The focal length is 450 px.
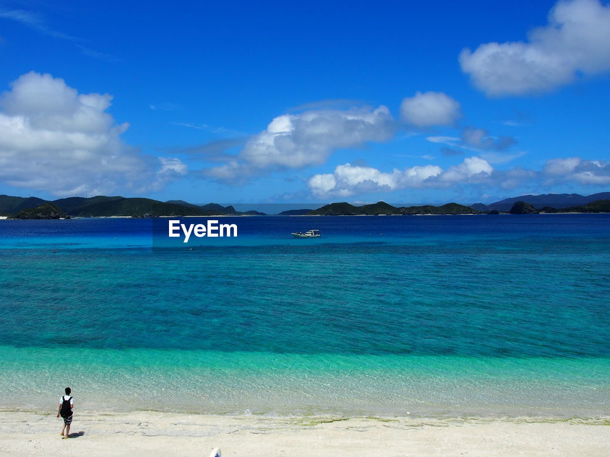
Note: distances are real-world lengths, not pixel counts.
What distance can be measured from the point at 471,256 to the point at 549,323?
132 feet

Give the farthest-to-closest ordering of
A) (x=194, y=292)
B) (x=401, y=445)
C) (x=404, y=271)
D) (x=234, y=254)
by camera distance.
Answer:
(x=234, y=254) > (x=404, y=271) > (x=194, y=292) > (x=401, y=445)

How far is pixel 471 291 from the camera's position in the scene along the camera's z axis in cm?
4031

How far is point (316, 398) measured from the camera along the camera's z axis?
58.6 feet

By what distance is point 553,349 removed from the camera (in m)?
24.5

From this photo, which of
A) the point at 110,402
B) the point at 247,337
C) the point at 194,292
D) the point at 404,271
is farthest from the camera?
the point at 404,271

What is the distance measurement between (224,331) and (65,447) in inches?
578

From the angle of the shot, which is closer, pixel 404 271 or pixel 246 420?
pixel 246 420

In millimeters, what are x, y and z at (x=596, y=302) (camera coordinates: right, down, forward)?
(22247, 5695, 35936)

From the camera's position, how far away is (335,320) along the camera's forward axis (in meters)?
30.3

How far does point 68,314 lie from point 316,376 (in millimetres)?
20369

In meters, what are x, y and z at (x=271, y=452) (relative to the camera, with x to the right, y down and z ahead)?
(-1.00, 6.48, 12.90)

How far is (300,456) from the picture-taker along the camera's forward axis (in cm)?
1268

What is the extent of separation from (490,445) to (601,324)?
67.1 feet

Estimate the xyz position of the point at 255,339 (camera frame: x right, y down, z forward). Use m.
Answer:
(-2.91, 6.42, 25.73)

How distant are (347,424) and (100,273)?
43.6 metres

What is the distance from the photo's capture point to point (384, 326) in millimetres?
28576

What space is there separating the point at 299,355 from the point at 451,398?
7.78 m

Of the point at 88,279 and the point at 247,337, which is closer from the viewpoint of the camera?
the point at 247,337

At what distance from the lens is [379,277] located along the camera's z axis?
48280 mm

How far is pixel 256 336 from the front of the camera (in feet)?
86.4

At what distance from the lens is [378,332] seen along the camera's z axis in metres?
27.2

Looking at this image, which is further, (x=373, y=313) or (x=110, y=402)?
(x=373, y=313)
